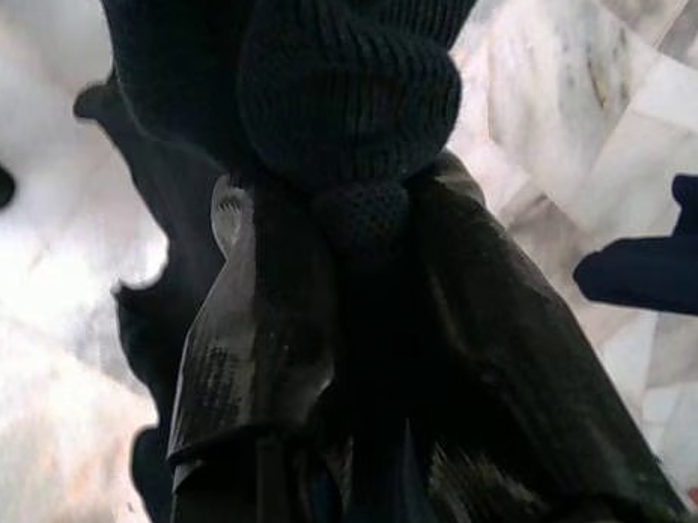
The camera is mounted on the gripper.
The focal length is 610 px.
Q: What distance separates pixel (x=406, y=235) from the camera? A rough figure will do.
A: 3 in.
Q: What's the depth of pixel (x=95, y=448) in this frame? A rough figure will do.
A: 32 in.
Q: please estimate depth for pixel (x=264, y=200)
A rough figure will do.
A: 3 in.
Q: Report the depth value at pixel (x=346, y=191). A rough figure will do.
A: 3 in.
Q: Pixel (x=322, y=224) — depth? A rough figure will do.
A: 3 in.
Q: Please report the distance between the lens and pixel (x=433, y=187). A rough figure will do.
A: 3 in.
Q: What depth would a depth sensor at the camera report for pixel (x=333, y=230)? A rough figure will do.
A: 3 in.
